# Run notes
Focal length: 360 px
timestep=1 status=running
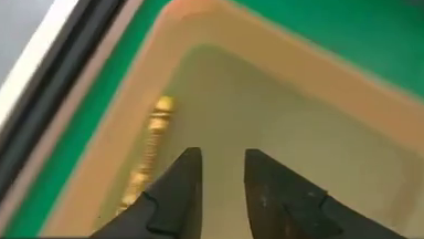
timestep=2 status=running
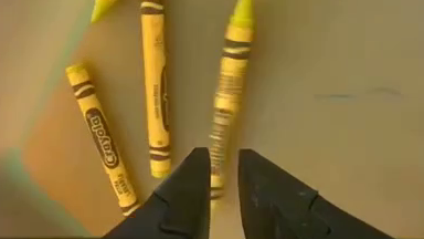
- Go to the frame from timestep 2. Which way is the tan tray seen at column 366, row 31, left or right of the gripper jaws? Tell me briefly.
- From what I can see, right.
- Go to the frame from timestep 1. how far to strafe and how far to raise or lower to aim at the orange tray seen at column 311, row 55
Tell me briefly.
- 2 in right and 1 in up.
